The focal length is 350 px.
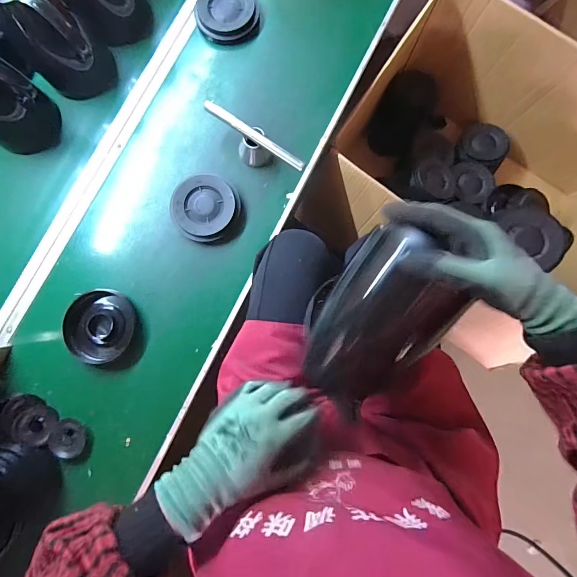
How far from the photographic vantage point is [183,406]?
1.960 feet

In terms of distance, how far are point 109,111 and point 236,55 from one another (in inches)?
10.64

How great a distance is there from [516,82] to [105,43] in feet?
3.067

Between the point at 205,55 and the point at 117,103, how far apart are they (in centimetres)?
19.2

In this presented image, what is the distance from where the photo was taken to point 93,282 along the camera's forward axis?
23.29 inches

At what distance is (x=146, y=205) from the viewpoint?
1.987 ft

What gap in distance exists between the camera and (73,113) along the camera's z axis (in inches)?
23.85

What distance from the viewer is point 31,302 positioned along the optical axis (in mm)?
596

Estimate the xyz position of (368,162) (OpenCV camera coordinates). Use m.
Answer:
(0.226, -0.366, 0.983)

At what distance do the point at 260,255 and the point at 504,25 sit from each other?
74.6 cm

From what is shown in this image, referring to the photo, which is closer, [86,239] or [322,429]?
[322,429]

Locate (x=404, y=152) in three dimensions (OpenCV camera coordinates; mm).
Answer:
(320, -382, 955)

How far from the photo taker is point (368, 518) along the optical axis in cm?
29.9

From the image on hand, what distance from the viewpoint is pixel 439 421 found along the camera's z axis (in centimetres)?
49.9

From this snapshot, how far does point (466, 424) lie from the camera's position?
52.0 centimetres

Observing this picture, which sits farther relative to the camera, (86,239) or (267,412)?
(86,239)

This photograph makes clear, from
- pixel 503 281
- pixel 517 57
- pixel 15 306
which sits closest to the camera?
pixel 503 281

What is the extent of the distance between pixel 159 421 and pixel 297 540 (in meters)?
0.380

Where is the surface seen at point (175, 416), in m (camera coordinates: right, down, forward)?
(-0.191, 0.210, 0.597)

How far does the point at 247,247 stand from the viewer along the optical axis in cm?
60.7

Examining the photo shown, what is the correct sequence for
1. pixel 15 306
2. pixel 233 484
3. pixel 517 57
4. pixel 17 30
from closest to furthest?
pixel 233 484 < pixel 17 30 < pixel 15 306 < pixel 517 57

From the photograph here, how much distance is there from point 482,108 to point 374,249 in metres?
0.838

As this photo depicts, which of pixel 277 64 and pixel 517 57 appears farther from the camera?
pixel 517 57
